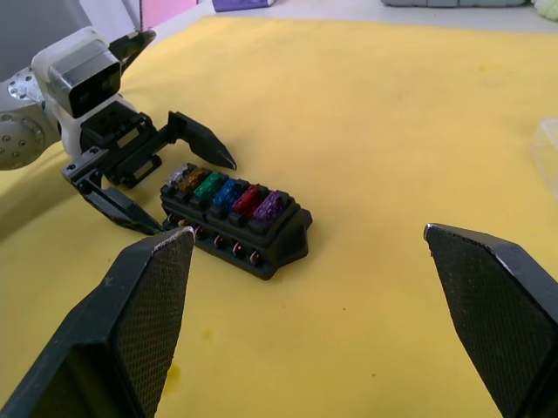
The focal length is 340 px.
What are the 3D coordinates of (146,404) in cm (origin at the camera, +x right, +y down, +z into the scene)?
(-2.6, 3.9, 6.7)

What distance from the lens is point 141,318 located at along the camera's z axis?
0.216 ft

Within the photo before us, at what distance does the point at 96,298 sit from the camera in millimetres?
63

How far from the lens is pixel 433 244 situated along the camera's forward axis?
0.101m

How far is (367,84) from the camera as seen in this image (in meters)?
0.314

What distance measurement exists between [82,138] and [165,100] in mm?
137

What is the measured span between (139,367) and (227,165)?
0.211 m

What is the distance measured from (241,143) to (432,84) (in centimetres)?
17.1

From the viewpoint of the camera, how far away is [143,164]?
273mm

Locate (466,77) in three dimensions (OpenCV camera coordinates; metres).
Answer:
(0.158, -0.111, 0.288)

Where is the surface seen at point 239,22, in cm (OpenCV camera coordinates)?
(-6.3, -29.3, 53.4)

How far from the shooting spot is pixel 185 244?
9.8 cm

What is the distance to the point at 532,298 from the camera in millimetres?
61

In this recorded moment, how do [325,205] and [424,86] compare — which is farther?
[424,86]

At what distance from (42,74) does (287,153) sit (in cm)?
16.8

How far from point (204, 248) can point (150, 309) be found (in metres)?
0.142

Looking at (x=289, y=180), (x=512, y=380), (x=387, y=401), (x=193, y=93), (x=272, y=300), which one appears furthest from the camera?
(x=193, y=93)

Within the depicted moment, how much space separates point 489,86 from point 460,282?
0.251 meters

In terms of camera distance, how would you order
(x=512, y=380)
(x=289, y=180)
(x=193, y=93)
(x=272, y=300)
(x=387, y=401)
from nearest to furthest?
(x=512, y=380)
(x=387, y=401)
(x=272, y=300)
(x=289, y=180)
(x=193, y=93)

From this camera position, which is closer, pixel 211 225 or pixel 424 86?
pixel 211 225

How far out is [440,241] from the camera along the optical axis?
0.318 feet

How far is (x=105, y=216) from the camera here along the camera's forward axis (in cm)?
23.7

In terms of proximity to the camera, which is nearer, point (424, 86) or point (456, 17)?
point (424, 86)
